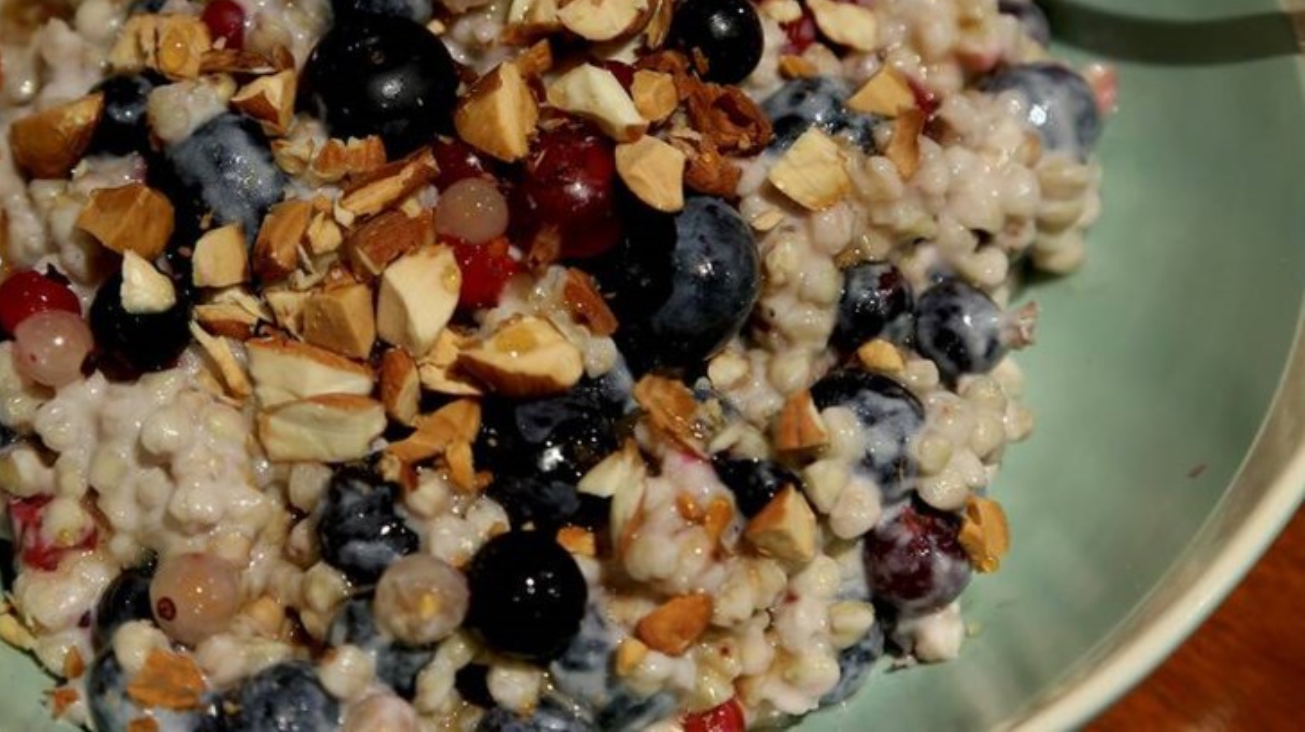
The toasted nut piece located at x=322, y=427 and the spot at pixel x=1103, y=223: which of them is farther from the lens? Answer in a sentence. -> That's the spot at pixel x=1103, y=223.
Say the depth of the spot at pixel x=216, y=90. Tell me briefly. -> Roughly 10.2 inches.
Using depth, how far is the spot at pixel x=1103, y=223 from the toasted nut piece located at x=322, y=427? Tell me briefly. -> About 3.8 inches apart.
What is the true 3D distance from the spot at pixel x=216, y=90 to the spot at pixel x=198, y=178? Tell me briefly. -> 0.4 inches or so.
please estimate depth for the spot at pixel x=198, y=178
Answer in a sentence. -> Its depth is about 10.0 inches.
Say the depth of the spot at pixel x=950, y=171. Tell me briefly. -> Close to 10.4 inches.
